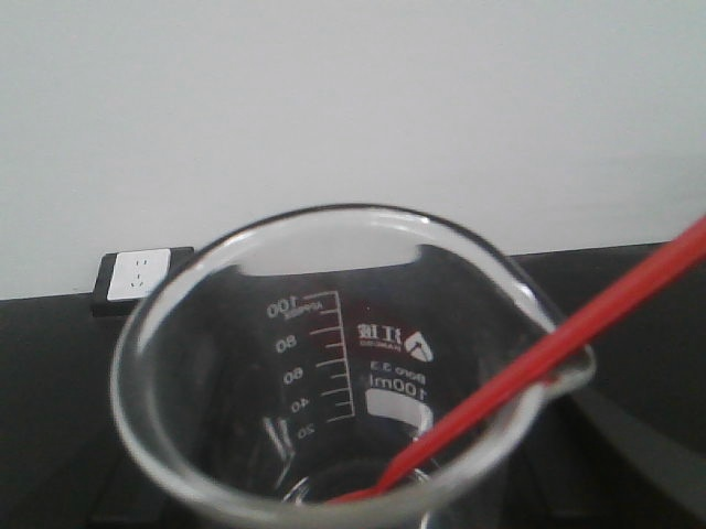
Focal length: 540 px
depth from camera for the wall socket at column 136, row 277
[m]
0.862 m

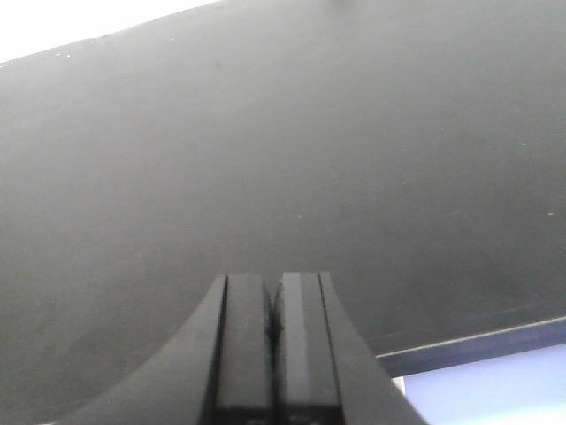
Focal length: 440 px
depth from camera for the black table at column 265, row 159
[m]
0.376 m

